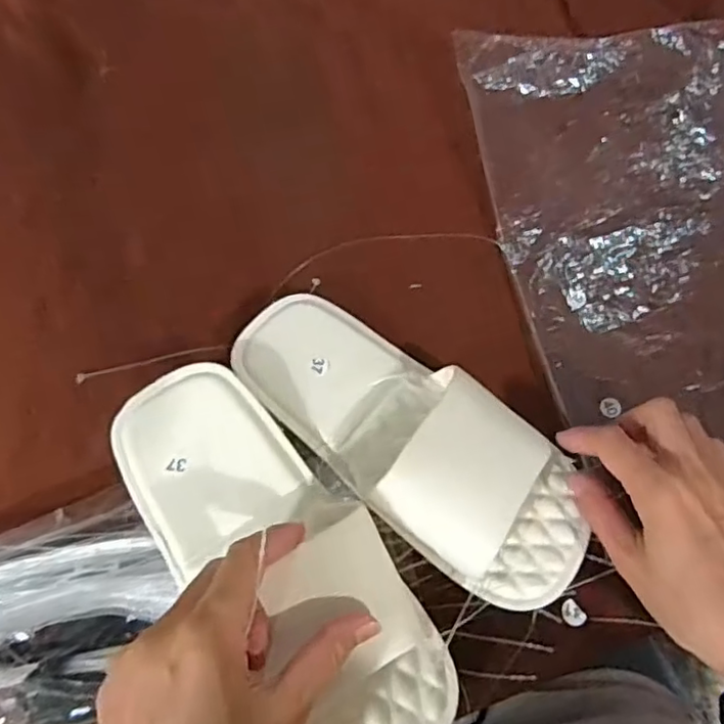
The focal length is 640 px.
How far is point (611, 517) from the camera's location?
0.33 metres

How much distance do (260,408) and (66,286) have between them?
18.2 cm

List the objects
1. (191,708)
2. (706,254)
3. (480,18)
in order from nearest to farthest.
(191,708) → (706,254) → (480,18)

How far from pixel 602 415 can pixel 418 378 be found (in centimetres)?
12.0

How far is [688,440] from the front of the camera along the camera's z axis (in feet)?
1.03

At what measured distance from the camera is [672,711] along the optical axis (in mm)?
484

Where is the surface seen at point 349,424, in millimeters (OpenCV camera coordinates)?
(-3, 36, 385)

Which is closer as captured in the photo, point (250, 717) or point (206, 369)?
point (250, 717)

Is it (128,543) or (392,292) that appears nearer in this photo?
(128,543)

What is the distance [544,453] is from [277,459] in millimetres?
148

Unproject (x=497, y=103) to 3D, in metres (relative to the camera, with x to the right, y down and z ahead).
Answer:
(0.103, -0.192, 0.456)

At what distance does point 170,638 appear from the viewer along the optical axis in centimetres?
26.0

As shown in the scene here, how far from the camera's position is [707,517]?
0.946ft

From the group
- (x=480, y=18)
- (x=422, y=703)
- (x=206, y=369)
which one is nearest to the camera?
(x=422, y=703)

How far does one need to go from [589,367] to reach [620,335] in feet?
0.09

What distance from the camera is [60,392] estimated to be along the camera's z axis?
0.44 metres

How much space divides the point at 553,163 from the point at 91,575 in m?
0.40

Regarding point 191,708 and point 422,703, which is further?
point 422,703

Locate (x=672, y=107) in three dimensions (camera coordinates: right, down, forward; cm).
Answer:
(25.2, -20.5, 47.5)

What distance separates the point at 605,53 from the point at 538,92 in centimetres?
7.3

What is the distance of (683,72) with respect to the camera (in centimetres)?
47.4

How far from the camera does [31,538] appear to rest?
37.3cm

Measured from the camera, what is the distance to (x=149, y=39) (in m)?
0.53
